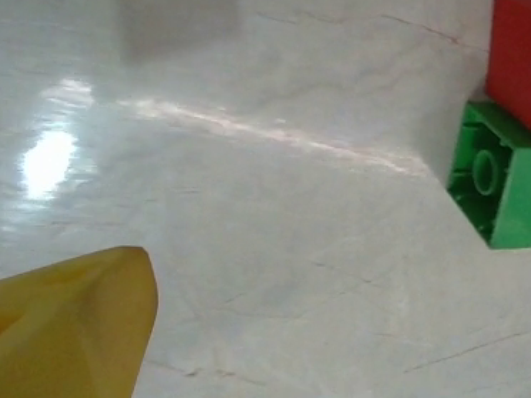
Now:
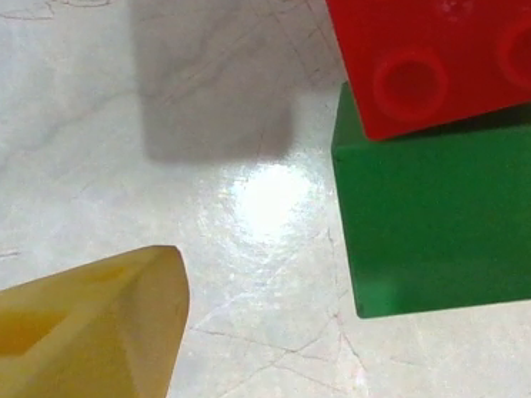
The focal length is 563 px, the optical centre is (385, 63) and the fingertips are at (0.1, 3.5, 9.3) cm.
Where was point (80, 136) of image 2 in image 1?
[281, 109]
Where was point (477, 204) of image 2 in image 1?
out of view
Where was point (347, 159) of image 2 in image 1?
out of view
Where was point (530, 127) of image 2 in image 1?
out of view
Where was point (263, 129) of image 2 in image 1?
[409, 124]
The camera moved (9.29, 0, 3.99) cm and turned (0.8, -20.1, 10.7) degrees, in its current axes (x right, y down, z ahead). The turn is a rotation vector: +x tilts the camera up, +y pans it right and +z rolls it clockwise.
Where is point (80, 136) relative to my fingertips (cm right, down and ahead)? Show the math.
Match in image 1: (281, 109)
Lens distortion: small
Corrected for the turn = (281, 109) rotated by (-0.8, 20.1, -10.7) degrees = (491, 117)
Shift in x = 491 - 80 = 411 px
Pixels from centre = 491 - 385 = 106 px
Depth = (focal length * move right - pixels from centre * move ahead) / shift = (563 * 9.29 - 106 * 3.99) / 411 = (5230.27 - 422.94) / 411 = 4807.33 / 411 = 11.7 cm
Right of the camera = (x - centre x) * depth / focal length = (80 - 385) * 11.7 / 563 = -6.3 cm
Down from the camera = (y - centre y) * depth / focal length = (136 - 63) * 11.7 / 563 = 1.5 cm
Offset = (right, down, depth) - fingertips = (-6.3, 1.5, 11.7) - (0.1, 3.5, 9.3) = (-6.4, -2.0, 2.4) cm
Between the fingers? no
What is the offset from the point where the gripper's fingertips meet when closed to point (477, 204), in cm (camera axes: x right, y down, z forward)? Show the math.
Match in image 1: out of view, so can't triangulate
Depth by eye ≈ 8.7 cm
Right of the camera = (x - centre x) * depth / focal length = (477 - 385) * 8.7 / 563 = 1.4 cm
Down from the camera = (y - centre y) * depth / focal length = (204 - 63) * 8.7 / 563 = 2.2 cm
Offset = (right, down, depth) - fingertips = (1.4, 2.2, 8.7) - (0.1, 3.5, 9.3) = (1.3, -1.3, -0.6) cm
Between the fingers? maybe
